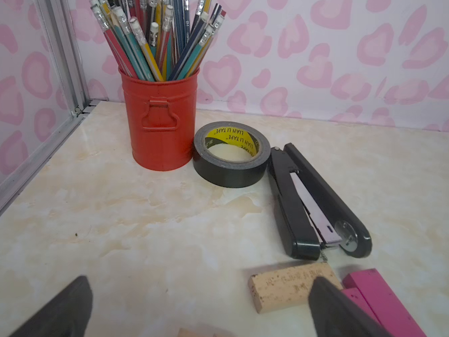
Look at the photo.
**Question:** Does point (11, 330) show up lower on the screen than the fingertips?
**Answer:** yes

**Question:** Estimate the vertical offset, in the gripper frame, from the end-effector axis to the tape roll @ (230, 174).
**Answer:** 5.2 cm down

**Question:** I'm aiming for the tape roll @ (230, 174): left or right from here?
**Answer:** right

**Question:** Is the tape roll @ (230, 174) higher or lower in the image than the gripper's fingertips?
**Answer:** higher

